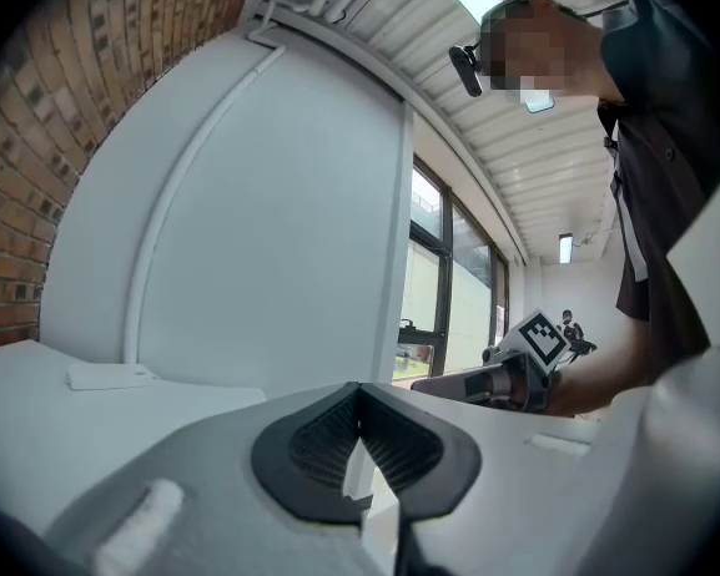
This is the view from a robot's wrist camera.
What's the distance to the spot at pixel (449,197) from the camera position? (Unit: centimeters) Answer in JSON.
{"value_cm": 194.1}
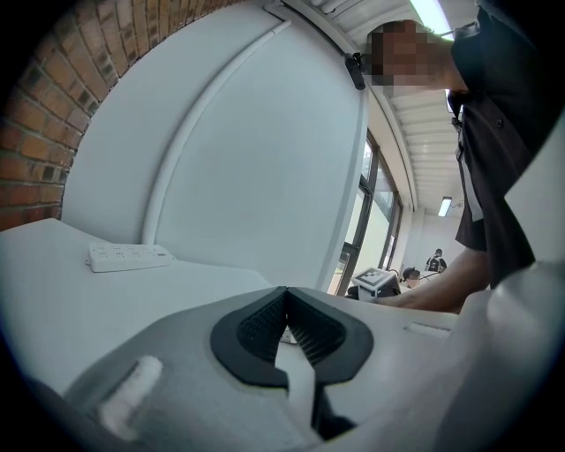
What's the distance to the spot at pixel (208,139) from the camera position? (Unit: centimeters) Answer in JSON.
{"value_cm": 38.4}
